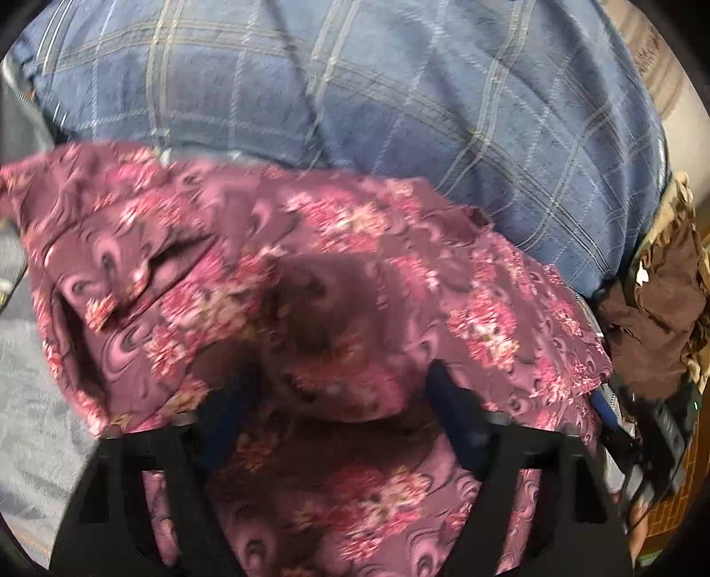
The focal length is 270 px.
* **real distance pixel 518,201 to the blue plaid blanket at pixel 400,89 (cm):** 14.8
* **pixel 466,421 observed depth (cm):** 6.9
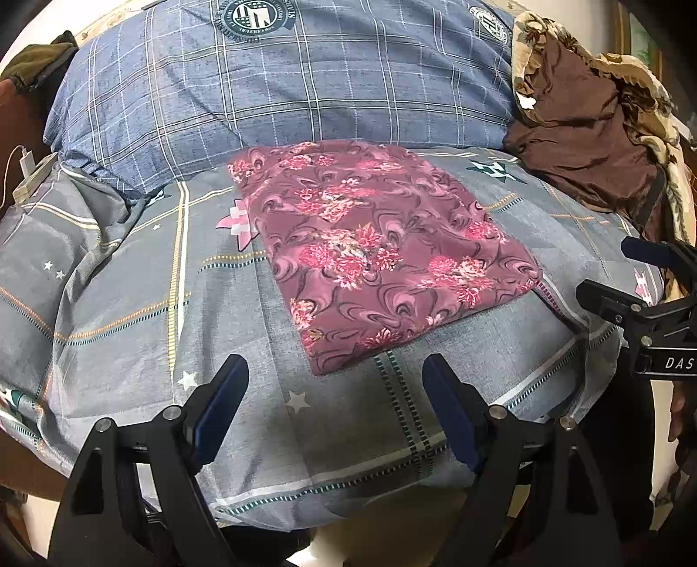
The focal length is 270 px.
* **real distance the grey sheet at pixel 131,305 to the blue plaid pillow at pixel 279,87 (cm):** 41.4
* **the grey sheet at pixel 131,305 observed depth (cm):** 21.0
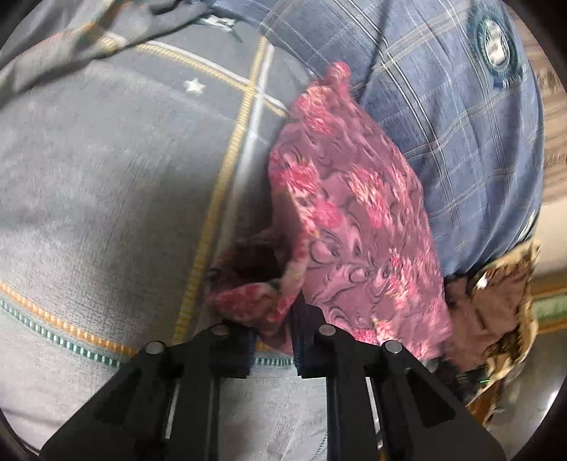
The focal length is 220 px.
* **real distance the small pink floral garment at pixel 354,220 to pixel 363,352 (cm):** 9.7
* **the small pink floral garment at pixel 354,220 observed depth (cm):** 14.8
